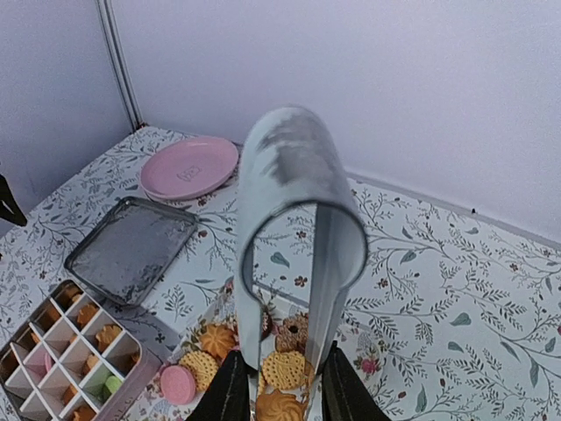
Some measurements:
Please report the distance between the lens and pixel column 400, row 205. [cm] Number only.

46.7

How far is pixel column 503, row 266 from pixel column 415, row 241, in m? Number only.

0.149

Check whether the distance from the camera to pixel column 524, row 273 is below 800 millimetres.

Yes.

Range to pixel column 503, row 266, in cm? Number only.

35.8

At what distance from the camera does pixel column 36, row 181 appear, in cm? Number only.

57.2

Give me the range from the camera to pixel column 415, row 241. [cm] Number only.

41.1

